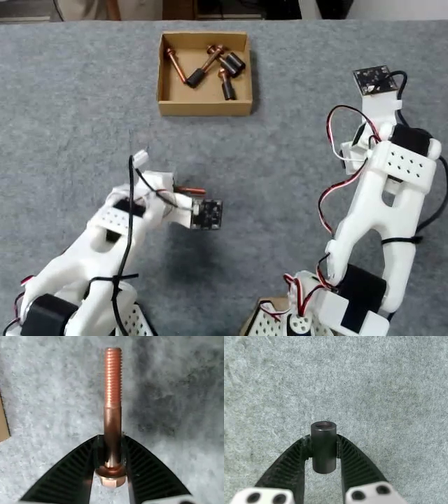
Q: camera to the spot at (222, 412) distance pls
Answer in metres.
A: 0.105
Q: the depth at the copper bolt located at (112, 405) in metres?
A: 0.113
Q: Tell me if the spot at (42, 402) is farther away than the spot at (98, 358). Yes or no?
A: Yes.
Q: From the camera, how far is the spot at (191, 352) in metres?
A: 0.104
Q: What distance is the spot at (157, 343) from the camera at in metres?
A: 0.114
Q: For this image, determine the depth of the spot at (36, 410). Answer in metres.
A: 0.214
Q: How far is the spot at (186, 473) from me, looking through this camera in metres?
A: 0.130
